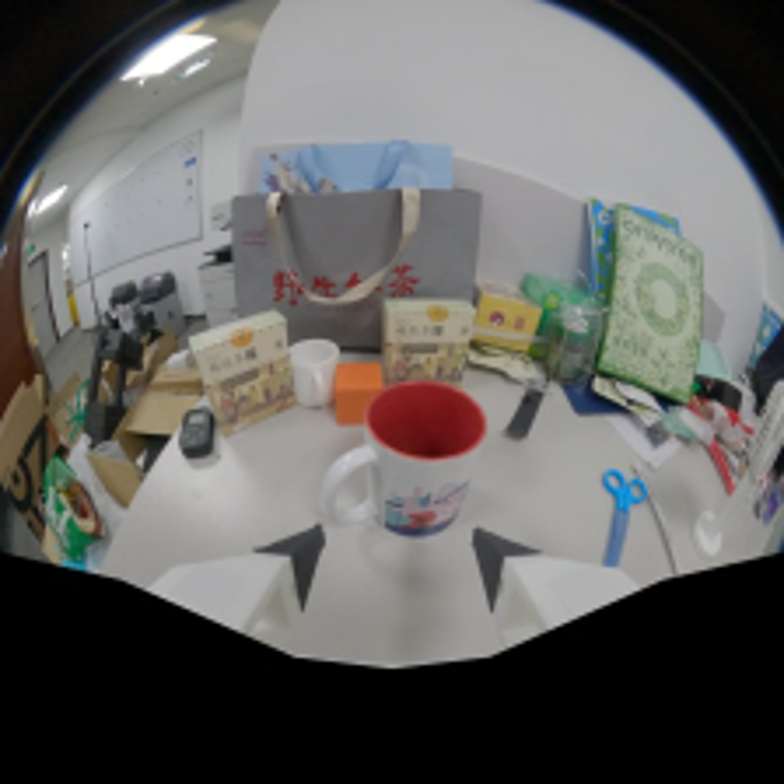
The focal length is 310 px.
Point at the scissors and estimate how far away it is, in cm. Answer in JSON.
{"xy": [635, 491], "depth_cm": 23.8}
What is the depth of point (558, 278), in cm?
43.3
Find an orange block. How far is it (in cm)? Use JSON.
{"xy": [355, 386], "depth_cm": 30.6}
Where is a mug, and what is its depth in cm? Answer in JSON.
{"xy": [421, 439], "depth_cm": 26.0}
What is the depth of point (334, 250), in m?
0.310
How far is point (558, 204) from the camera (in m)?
0.365
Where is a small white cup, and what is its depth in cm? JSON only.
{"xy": [316, 386], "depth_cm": 32.5}
